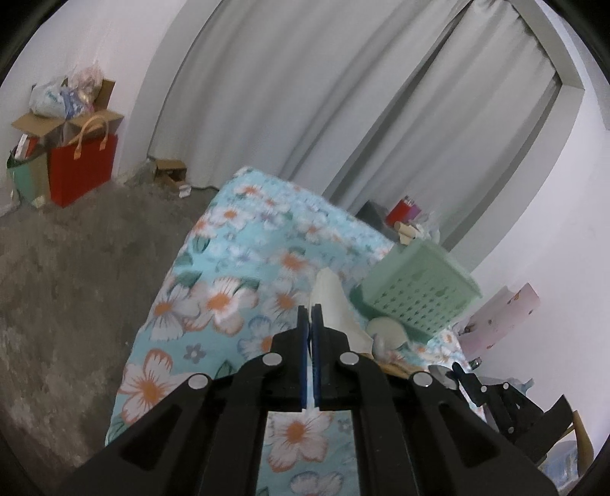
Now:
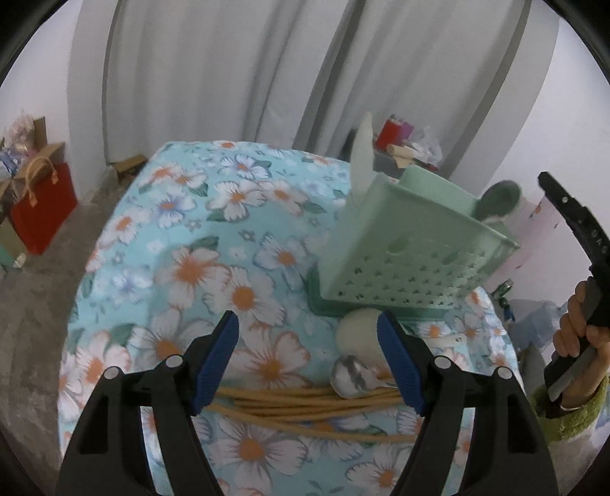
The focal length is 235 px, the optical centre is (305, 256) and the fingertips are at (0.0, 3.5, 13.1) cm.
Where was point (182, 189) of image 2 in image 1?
[272, 209]
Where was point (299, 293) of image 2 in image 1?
[348, 298]
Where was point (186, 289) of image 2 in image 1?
[292, 272]
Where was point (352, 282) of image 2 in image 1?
[386, 295]
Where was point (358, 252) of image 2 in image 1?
[396, 275]
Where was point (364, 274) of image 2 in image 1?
[394, 291]
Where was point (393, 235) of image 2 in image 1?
[416, 270]
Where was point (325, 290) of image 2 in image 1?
[369, 297]
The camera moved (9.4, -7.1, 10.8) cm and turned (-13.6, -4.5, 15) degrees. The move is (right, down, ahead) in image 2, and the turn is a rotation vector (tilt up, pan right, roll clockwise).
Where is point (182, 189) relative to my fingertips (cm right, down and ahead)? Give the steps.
In image 1: (272, 209)
Lens distortion: too large to triangulate
Depth ≈ 24.5 cm
Right of the camera ≈ -14.8 cm
Down from the camera ≈ -8.0 cm
Offset = (right, down, depth) − fingertips = (-14.8, -8.0, 24.5) − (0.0, 3.5, 13.1) = (-14.8, -11.5, 11.4) cm
Is that point where the fingertips would close? no
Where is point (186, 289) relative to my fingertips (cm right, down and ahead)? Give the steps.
In image 1: (292, 272)
Lens distortion: too large to triangulate
Depth ≈ 16.3 cm
Right of the camera ≈ -9.1 cm
Down from the camera ≈ 2.6 cm
Offset = (right, down, depth) − fingertips = (-9.1, 2.6, 16.3) − (0.0, 3.5, 13.1) = (-9.1, -0.9, 3.2) cm
Is that point where the fingertips would close? no
